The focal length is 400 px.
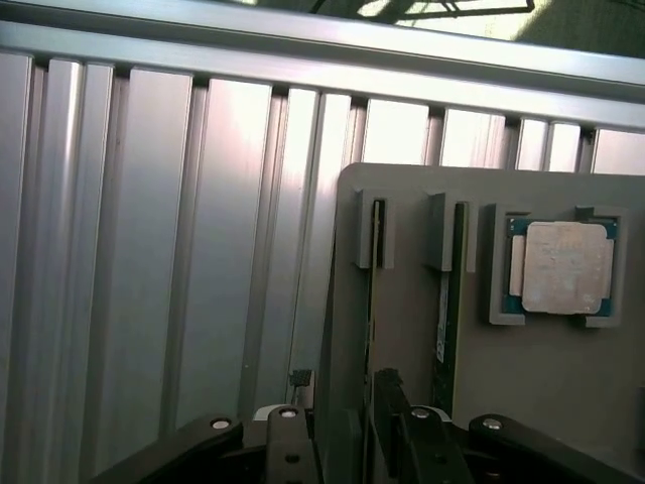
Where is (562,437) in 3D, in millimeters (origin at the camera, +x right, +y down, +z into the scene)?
(124, 98, 202)

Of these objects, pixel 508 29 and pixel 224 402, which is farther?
pixel 508 29

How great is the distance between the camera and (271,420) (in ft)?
0.32

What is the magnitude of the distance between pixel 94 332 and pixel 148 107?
0.392 ft

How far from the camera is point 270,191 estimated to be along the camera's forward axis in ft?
0.67

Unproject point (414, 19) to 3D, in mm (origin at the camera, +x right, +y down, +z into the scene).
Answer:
(237, -579, 1001)

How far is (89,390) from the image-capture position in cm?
20.6

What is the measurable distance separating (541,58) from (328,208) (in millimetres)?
132

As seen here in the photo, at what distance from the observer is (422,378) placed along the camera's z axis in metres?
0.20

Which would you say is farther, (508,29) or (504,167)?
(508,29)

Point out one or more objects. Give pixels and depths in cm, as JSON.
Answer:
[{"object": "processor chip", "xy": [561, 266], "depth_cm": 18.4}]

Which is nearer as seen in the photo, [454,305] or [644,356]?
[454,305]

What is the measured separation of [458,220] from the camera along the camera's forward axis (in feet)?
0.57

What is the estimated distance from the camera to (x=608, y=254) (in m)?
0.18

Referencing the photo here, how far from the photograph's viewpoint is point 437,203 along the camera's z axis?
18.5cm

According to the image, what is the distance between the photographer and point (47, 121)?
0.20 meters

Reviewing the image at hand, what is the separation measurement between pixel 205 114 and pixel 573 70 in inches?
7.47

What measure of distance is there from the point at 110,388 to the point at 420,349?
162 millimetres
